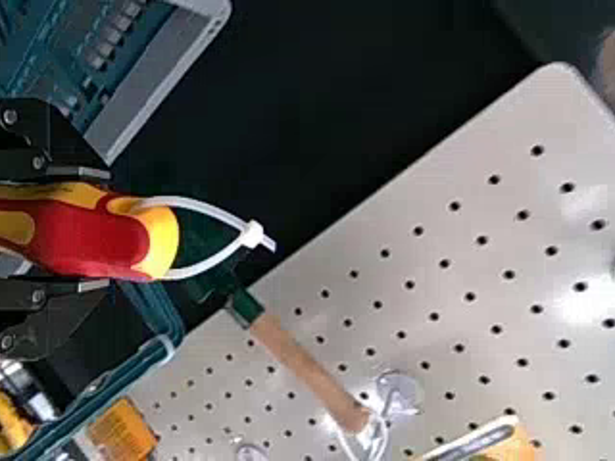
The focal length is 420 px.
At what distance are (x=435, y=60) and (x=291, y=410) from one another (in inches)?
12.02

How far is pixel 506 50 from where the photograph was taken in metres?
0.277

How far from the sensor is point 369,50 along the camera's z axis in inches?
11.95

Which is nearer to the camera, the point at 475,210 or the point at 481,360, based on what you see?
the point at 475,210

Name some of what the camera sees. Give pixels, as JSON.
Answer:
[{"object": "screwdriver", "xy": [91, 239]}]

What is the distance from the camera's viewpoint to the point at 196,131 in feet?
1.166

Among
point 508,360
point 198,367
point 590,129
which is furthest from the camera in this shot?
point 198,367

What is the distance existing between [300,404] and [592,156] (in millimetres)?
284

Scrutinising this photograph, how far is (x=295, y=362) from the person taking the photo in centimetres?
24.4

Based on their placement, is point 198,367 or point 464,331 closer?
point 464,331

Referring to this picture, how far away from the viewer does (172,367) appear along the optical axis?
1.314 feet

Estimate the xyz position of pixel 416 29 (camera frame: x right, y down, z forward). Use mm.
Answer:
(74, -139, 292)

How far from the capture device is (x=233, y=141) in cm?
34.8

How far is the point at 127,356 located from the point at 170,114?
254 millimetres

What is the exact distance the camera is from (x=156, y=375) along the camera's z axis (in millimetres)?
409

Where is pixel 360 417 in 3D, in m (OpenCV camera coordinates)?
(0.030, 0.108, 0.242)

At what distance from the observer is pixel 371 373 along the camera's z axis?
335 mm

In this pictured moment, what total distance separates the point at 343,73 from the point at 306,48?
0.035 meters
